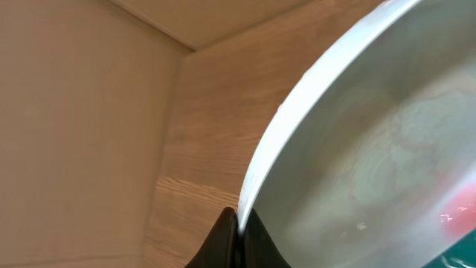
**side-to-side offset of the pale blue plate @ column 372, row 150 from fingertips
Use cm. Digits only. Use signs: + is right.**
7.1

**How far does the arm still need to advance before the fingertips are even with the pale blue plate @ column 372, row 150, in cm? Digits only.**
4.0

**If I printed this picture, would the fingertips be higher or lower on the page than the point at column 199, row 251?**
higher

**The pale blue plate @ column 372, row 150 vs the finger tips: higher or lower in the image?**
higher

